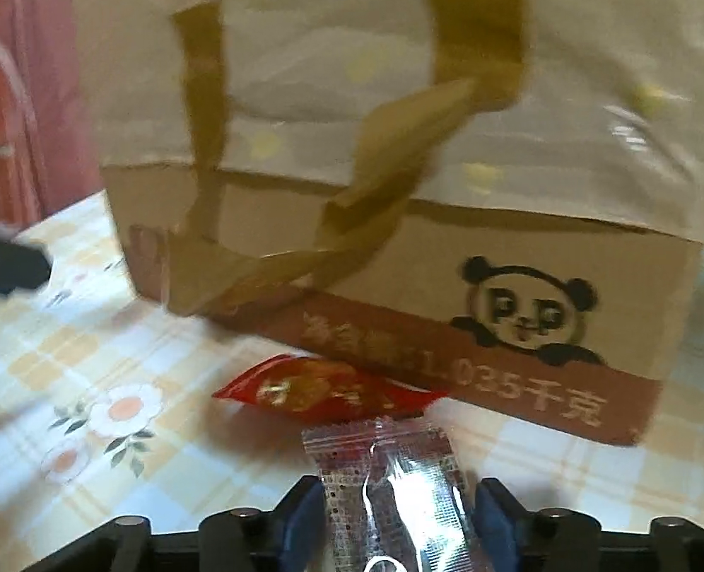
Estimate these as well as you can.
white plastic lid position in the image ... No white plastic lid in view
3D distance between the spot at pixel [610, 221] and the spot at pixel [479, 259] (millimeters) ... 46
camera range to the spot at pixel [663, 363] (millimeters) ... 148
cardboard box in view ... Yep
